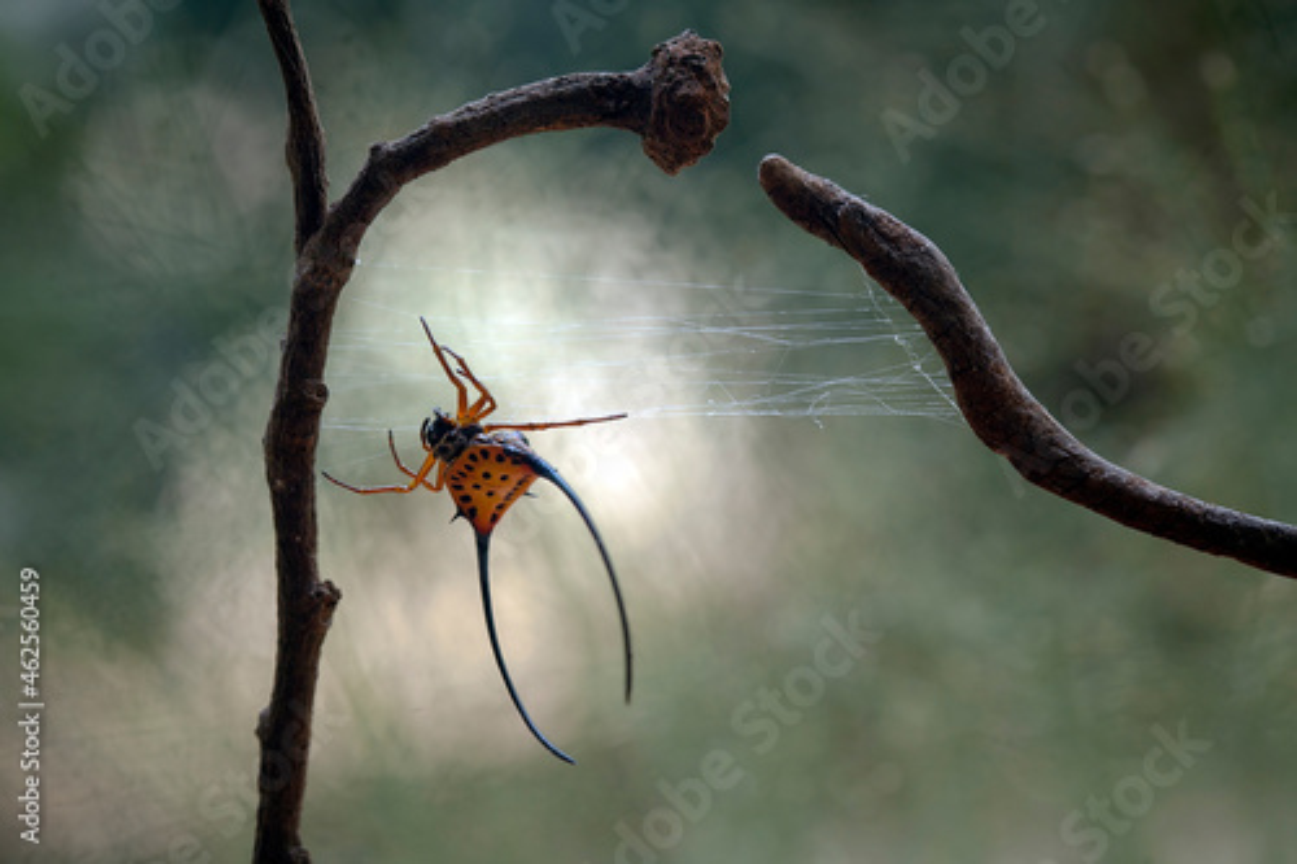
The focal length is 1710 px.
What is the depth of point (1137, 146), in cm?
18.3
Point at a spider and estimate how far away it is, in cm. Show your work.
Pixel: (491, 486)
Endpoints: (424, 320), (574, 761)
Span in pixels = √((574 − 424)² + (761 − 320)²) = 466 px
Physical span ≈ 3.6 cm
Depth = focal length × physical span ÷ span in pixels = 1710 × 3.6 ÷ 466 = 13.2 cm
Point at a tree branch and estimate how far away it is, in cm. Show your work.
Pixel: (317, 281)
Endpoints: (255, 857), (527, 86)
Span in pixels = √((527 − 255)² + (857 − 86)²) = 818 px
Physical span ≈ 6.1 cm
Depth = focal length × physical span ÷ span in pixels = 1710 × 6.1 ÷ 818 = 12.8 cm
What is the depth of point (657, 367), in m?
0.18
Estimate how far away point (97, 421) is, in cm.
17.6
